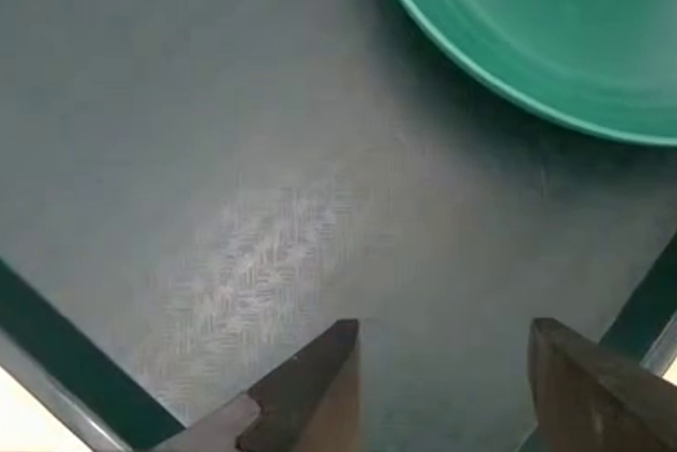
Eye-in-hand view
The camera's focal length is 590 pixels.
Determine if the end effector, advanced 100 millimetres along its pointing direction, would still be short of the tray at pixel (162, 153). yes
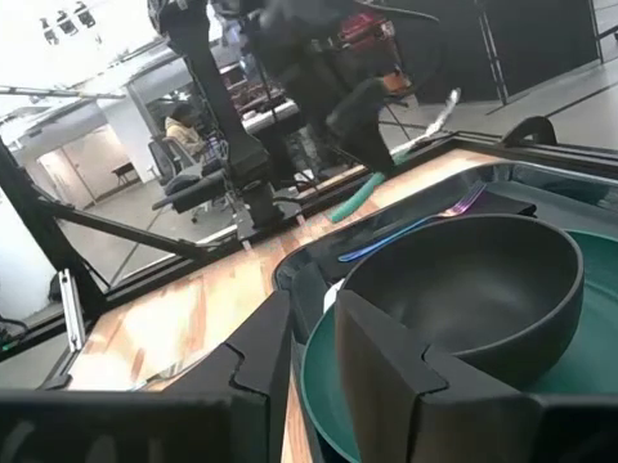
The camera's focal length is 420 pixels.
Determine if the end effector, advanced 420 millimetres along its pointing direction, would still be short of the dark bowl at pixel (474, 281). no
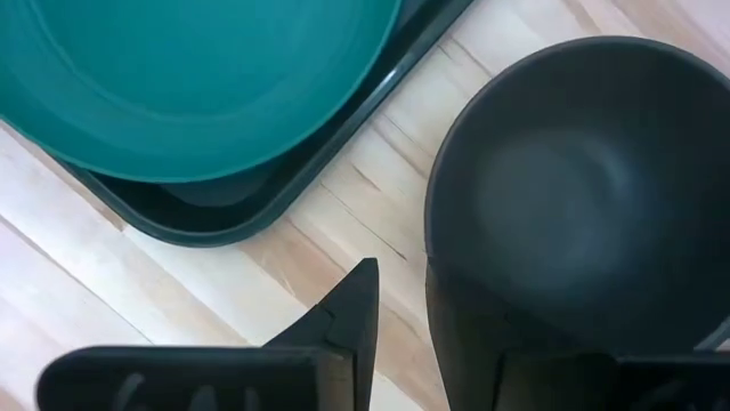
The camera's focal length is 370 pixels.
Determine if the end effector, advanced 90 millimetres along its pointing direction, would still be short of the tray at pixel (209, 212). yes
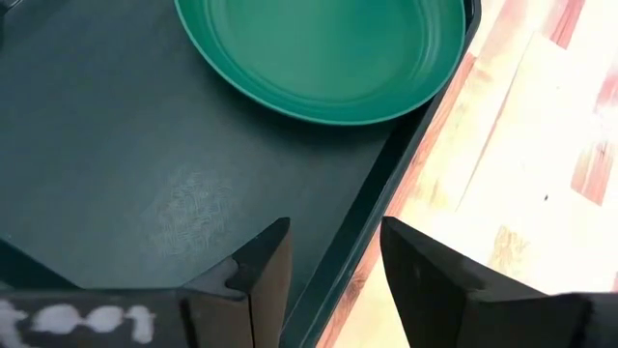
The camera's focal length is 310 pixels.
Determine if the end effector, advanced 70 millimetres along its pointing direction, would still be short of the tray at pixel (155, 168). yes
